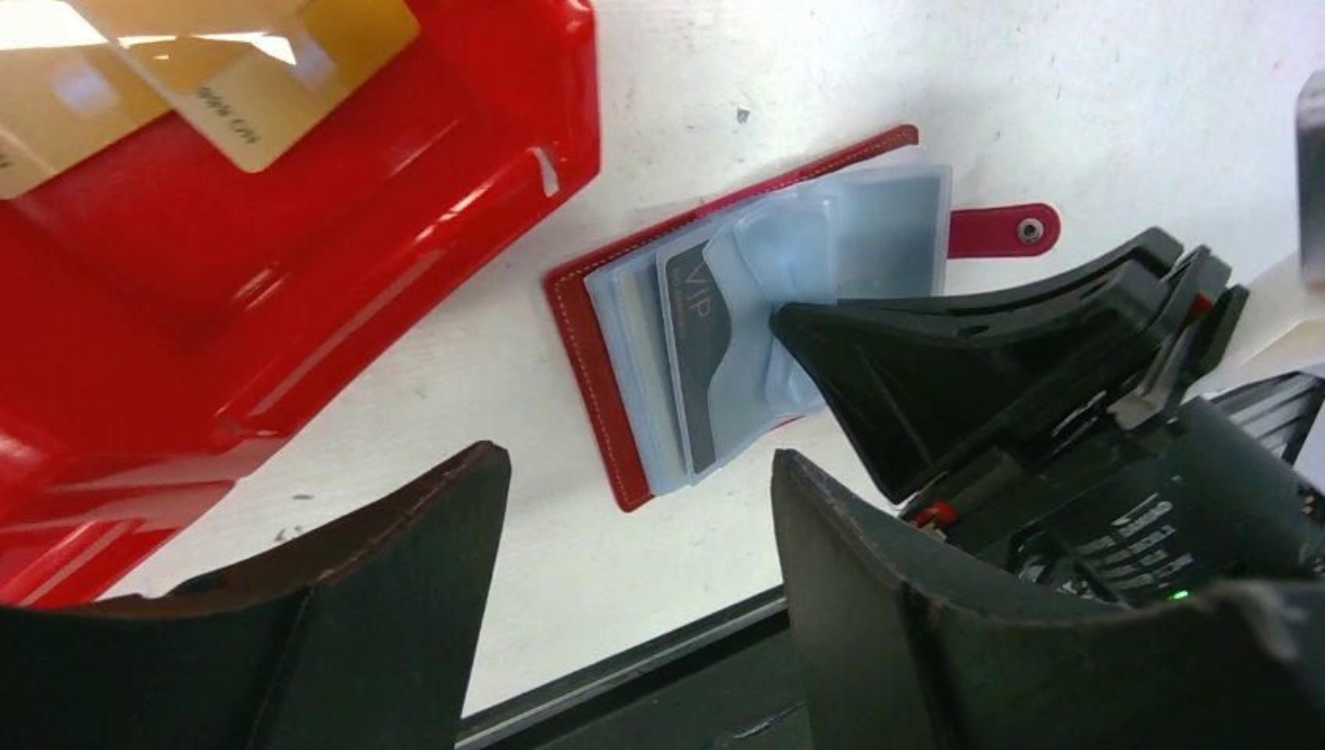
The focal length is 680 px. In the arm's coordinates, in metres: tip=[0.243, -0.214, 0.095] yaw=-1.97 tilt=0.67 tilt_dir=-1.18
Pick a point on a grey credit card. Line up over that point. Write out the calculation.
Grey credit card: pixel (702, 319)
Spot straight below the gripper: (513, 336)
Gap right in the picture: about 0.064 m
Gap up in the picture: about 0.000 m
Picture right, in the arm's axes = (cos(yaw), sin(yaw)) = (cos(-1.97), sin(-1.97)) = (-0.389, -0.921)
Picture up, in the arm's axes = (-sin(yaw), cos(yaw)) = (0.921, -0.389)
Move = gap right * picture right + gap up * picture up = 0.064 * (-0.389, -0.921) + 0.000 * (0.921, -0.389) = (-0.025, -0.059) m
Target = tip + move = (0.243, -0.214) + (-0.025, -0.059) = (0.218, -0.273) m
Length of the move = sqrt((-0.025)^2 + (-0.059)^2) = 0.064 m
Lined up to begin with (within 0.02 m)? 0.064 >= 0.02, so no
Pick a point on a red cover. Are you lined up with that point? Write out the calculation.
Red cover: pixel (982, 238)
Spot straight below the gripper: (513, 336)
Gap right in the picture: about 0.191 m
Gap up in the picture: about 0.018 m
Picture right, in the arm's axes = (cos(yaw), sin(yaw)) = (cos(-1.97), sin(-1.97)) = (-0.389, -0.921)
Picture up, in the arm's axes = (-sin(yaw), cos(yaw)) = (0.921, -0.389)
Move = gap right * picture right + gap up * picture up = 0.191 * (-0.389, -0.921) + 0.018 * (0.921, -0.389) = (-0.058, -0.183) m
Target = tip + move = (0.243, -0.214) + (-0.058, -0.183) = (0.185, -0.397) m
Length of the move = sqrt((-0.058)^2 + (-0.183)^2) = 0.192 m
Lined up (within 0.02 m)? 0.192 >= 0.02, so no
